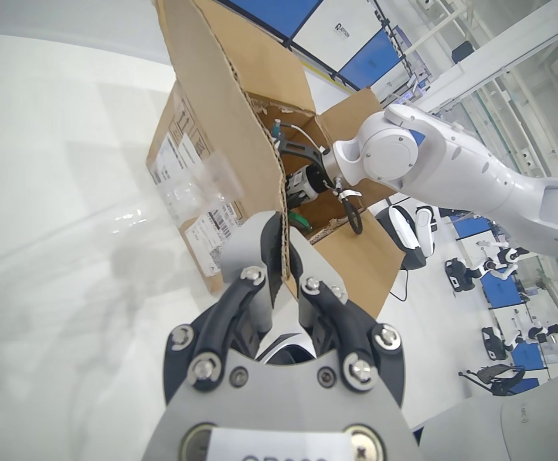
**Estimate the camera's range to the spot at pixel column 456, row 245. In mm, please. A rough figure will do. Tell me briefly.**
Depth: 4491 mm.

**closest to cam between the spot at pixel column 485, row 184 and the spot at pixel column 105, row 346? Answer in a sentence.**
The closer one is the spot at pixel column 105, row 346.

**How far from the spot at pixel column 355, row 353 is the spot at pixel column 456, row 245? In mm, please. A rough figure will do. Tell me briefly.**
Looks like 5875 mm.

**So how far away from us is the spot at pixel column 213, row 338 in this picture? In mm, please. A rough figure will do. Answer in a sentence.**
That's 66 mm.

